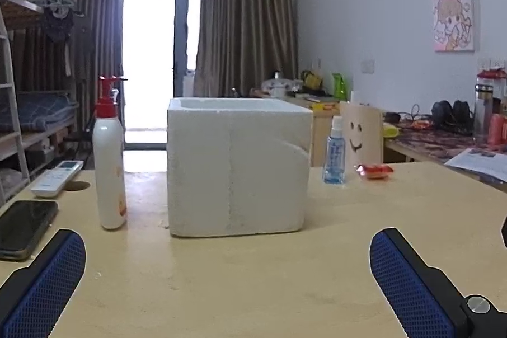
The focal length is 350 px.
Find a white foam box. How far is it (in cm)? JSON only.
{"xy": [238, 167], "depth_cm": 41.0}
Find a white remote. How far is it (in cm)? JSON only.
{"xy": [57, 178], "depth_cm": 57.0}
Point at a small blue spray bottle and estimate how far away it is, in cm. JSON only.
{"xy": [334, 153], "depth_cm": 63.7}
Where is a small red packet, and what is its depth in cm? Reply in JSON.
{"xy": [375, 170], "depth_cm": 65.2}
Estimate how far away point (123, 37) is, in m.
3.821
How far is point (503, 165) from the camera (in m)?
0.707
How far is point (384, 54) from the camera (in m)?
2.048
